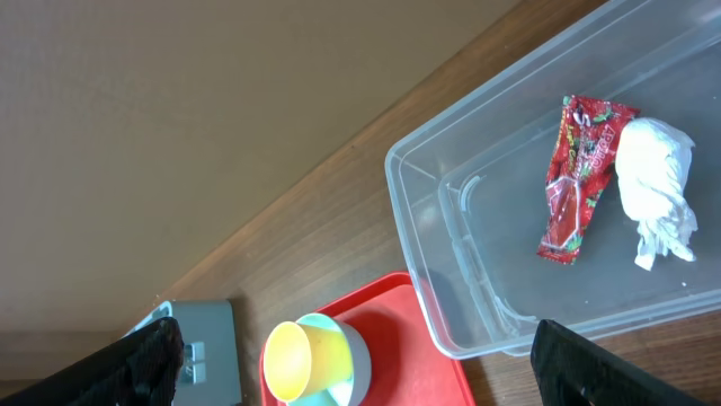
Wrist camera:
(1) Am I supposed to move up or down in my camera frame to point at the red wrapper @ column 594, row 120?
Solution: Should be up.
(2) Need the left-right offset of the red wrapper wrt the fingertips. Measure in mm.
Solution: From here, 187 mm to the right.
(3) If we only count the gripper's forward direction, how far is the red wrapper from the fingertips (mm)?
Solution: Close to 219 mm.
